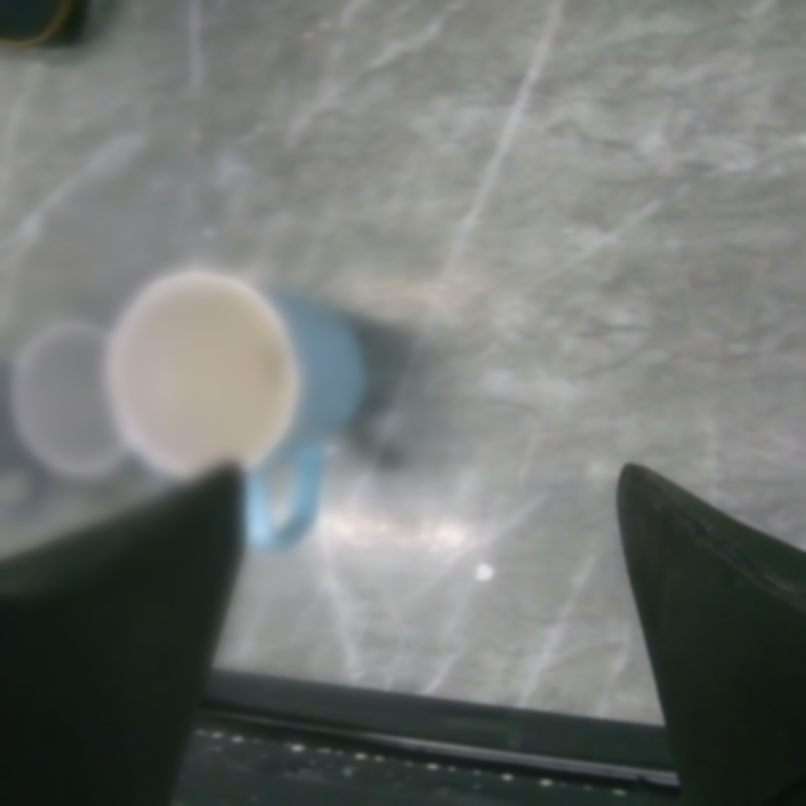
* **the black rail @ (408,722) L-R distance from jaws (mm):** left 20
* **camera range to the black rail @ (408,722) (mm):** 366
